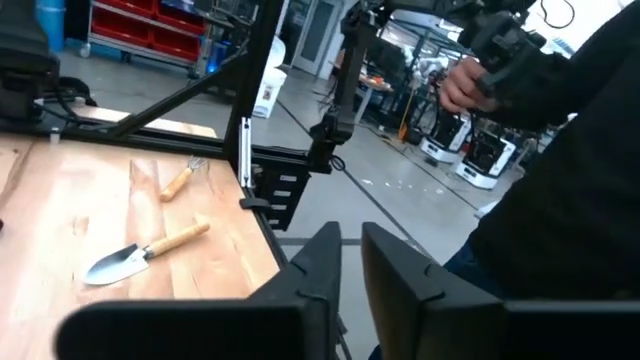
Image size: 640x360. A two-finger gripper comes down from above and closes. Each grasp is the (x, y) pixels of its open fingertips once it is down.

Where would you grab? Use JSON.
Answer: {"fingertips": [[165, 178], [195, 190]]}

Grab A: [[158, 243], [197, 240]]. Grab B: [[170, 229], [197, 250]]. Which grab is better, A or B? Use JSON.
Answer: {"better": "B", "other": "finger_hits_object"}

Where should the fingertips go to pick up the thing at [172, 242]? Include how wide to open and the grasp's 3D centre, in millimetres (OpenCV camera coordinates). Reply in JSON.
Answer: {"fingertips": [[166, 232], [191, 252]], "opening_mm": 51, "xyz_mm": [-199, 82, 447]}

